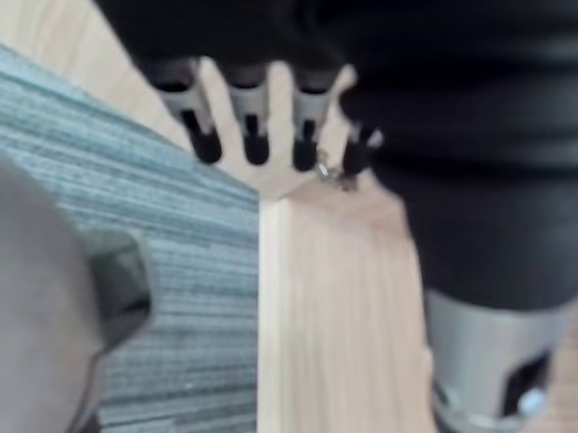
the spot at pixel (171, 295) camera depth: 17.1 in
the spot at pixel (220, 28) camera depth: 2.5 in
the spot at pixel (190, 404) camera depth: 16.1 in
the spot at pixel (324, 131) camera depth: 14.8 in
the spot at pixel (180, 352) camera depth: 16.5 in
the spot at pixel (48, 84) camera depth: 16.7 in
